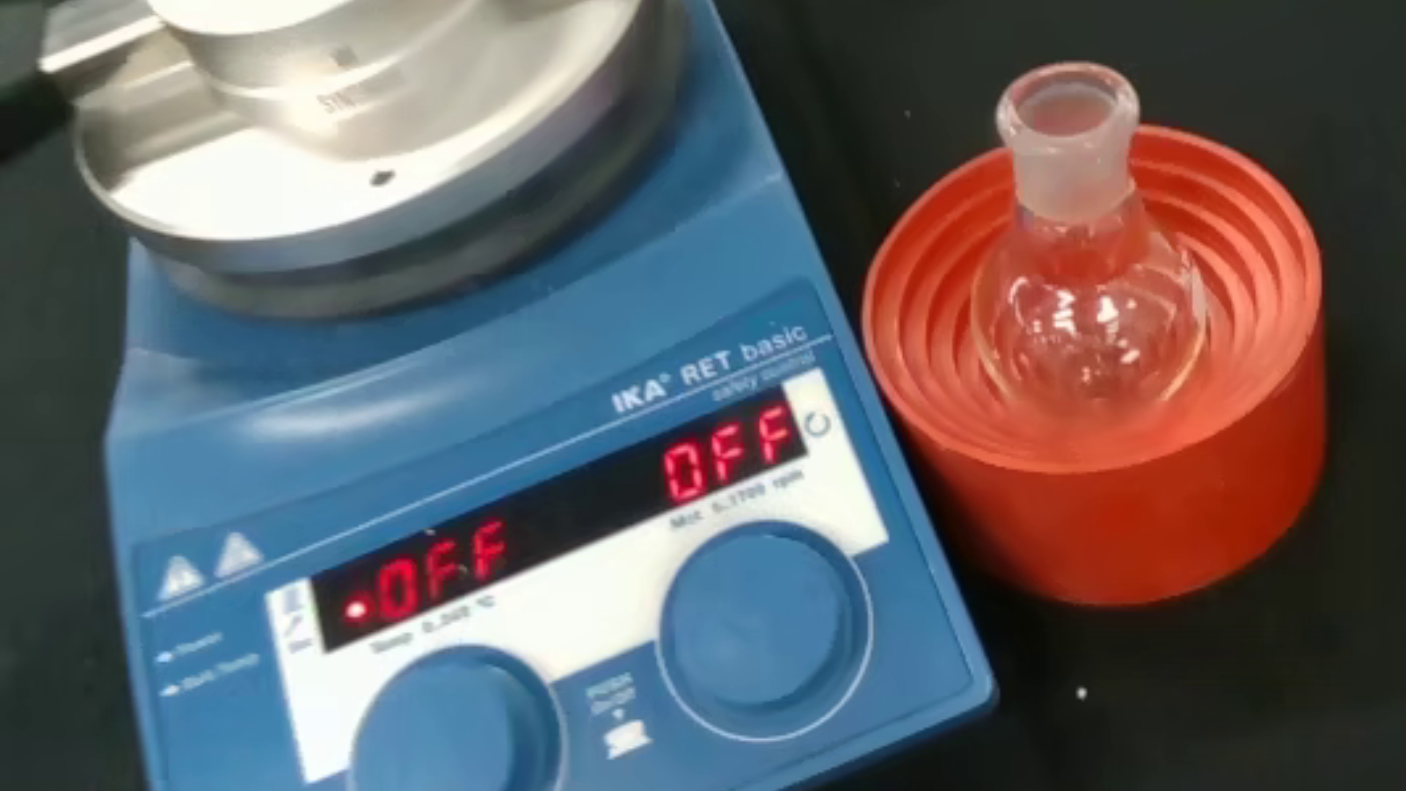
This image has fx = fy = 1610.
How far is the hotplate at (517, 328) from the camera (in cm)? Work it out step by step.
Real size ≈ 15.7 cm
Edge pixels: (111, 492), (803, 213)
Size in the image = √((803 − 111)² + (492 − 213)²) = 746 px
Depth = focal length × real size / size in the image = 1610 × 15.7 / 746 = 33.9 cm
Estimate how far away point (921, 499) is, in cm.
34.4
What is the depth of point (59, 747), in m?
0.371
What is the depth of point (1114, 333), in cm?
32.5
